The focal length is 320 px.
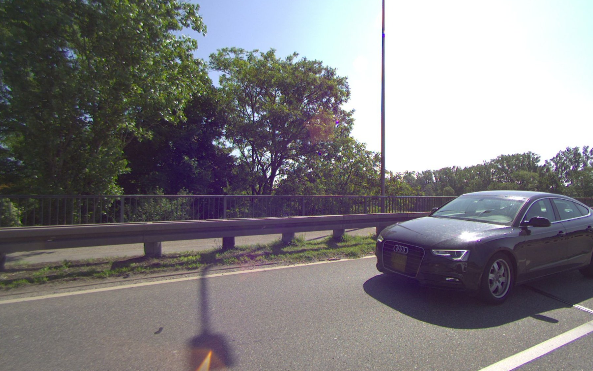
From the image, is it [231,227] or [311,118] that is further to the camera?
[311,118]

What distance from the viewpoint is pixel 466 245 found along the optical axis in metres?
4.59

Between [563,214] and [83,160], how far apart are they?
996cm

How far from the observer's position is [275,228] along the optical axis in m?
6.40

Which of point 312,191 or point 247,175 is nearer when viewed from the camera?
point 312,191

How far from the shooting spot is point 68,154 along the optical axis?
8.01m

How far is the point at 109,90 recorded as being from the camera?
302 inches

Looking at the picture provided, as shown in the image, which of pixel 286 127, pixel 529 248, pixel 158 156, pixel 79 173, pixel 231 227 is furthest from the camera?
pixel 286 127

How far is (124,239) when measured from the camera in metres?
5.13

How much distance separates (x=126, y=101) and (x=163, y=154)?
3.46 metres

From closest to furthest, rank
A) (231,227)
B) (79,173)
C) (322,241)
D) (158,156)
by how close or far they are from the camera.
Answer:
(231,227), (322,241), (79,173), (158,156)

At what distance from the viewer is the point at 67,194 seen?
7.24 m

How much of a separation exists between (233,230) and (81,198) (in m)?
4.55

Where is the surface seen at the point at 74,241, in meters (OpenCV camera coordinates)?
(-3.24, 0.78, 4.78)

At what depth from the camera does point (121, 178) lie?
41.6 ft

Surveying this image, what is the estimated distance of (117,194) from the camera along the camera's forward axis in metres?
7.76

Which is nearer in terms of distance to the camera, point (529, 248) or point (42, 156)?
point (529, 248)

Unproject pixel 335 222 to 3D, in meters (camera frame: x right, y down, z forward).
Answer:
(0.85, 0.79, 7.10)

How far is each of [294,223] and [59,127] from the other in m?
5.91

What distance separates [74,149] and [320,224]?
245 inches

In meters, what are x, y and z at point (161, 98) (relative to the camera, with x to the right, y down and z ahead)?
(-3.38, -2.10, 8.21)

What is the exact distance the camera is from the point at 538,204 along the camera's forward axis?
652cm

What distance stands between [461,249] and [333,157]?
1177 cm
